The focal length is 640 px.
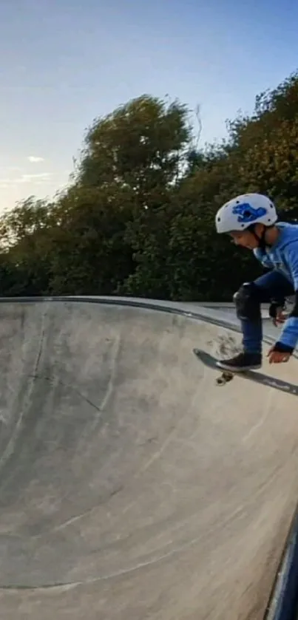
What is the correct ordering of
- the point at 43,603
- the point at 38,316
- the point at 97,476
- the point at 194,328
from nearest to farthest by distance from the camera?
the point at 43,603 → the point at 97,476 → the point at 194,328 → the point at 38,316

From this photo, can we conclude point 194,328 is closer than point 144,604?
No

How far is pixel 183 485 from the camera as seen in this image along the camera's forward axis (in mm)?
4023

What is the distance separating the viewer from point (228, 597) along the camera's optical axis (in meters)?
2.21

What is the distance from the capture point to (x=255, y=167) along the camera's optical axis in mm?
16719

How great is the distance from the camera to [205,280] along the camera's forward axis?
18016mm

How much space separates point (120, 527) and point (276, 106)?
16047 mm

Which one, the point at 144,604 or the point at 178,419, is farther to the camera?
the point at 178,419

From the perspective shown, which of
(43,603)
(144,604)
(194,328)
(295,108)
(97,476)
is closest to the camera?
(144,604)

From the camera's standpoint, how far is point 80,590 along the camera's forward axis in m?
3.48

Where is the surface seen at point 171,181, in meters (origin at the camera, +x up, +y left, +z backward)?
(4.57, -0.79, -22.80)

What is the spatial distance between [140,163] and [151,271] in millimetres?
5246

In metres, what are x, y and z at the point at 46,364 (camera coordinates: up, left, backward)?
(-0.62, 1.16, -7.30)

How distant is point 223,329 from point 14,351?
3294 mm

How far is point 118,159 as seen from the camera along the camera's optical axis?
76.1 ft

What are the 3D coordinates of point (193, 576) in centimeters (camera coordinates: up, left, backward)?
(-112, -19, -270)

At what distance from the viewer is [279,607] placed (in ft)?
5.20

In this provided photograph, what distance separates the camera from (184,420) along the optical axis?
16.3 ft

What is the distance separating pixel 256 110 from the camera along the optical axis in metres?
18.8

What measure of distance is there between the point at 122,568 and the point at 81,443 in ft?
7.58

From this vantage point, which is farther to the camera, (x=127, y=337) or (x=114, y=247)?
(x=114, y=247)

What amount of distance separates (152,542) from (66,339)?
4234 millimetres

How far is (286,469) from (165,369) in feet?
9.72
